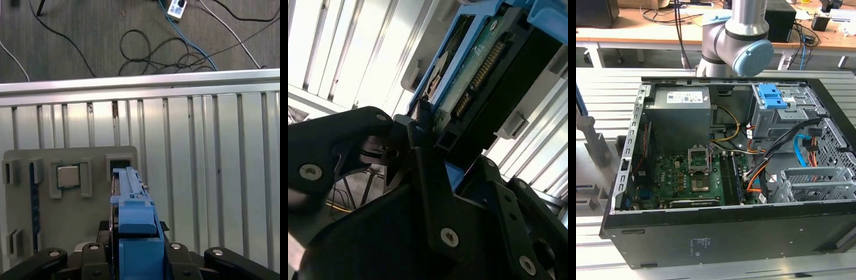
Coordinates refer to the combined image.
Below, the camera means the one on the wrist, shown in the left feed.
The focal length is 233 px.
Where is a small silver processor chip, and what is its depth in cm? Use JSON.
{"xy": [69, 175], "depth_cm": 35.1}
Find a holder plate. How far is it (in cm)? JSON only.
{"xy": [24, 233], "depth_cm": 35.9}
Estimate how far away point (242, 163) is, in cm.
37.4
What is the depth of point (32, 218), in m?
0.34
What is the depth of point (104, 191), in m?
0.36
